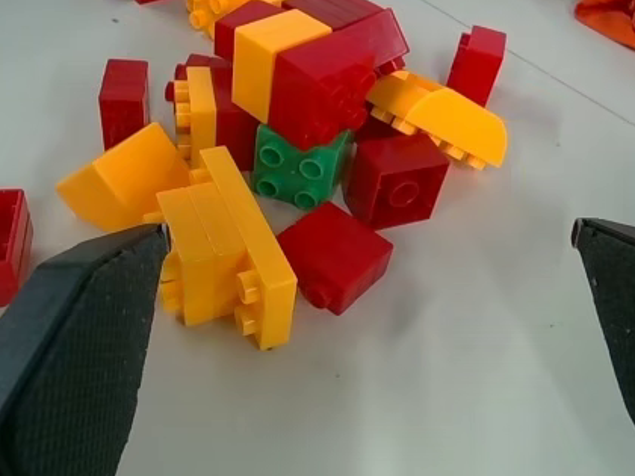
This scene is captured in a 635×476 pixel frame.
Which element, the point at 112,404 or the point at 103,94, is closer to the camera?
the point at 112,404

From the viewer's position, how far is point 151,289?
9.9 cm

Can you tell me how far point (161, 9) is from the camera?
31.2cm

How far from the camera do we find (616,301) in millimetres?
90

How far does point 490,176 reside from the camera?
26.0cm

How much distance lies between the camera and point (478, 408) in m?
0.18

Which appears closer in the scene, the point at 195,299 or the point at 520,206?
the point at 195,299

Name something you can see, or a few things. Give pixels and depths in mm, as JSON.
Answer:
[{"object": "green block", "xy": [301, 165], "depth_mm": 206}]

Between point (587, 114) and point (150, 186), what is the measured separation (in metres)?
0.24

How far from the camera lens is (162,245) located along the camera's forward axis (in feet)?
0.35

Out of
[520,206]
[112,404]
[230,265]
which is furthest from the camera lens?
[520,206]

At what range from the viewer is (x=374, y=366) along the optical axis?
0.19m

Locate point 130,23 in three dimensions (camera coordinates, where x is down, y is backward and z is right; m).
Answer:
(-0.109, -0.298, -0.094)

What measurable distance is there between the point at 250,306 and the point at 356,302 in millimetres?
46

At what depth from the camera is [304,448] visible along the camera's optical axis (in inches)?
6.58

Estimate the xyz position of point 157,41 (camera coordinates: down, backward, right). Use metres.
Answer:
(-0.097, -0.291, -0.078)

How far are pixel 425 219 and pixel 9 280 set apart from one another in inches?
5.69

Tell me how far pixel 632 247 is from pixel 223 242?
0.11 m
